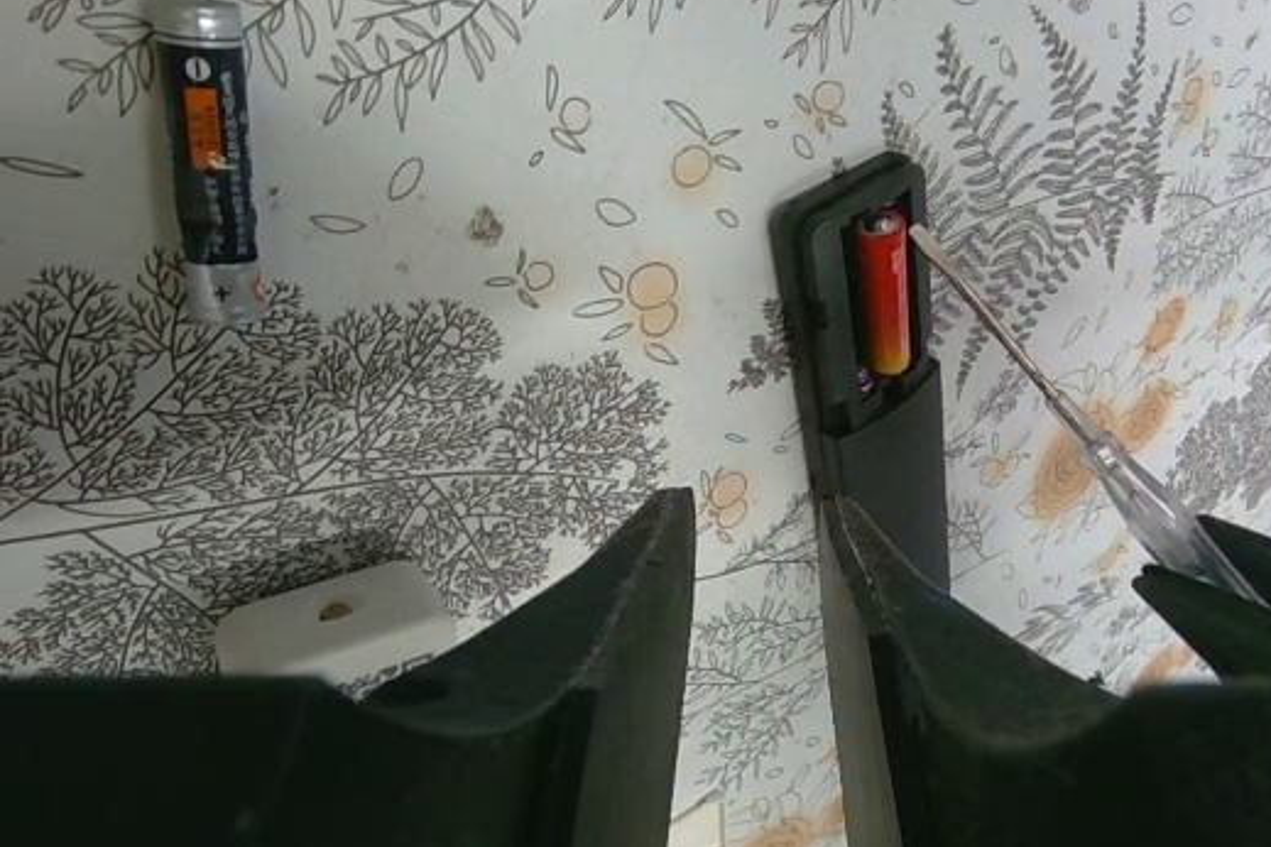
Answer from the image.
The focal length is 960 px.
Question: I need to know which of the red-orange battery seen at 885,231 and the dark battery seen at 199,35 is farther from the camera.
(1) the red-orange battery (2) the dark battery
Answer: 1

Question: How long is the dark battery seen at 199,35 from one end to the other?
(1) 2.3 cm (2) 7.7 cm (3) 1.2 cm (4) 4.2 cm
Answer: 4

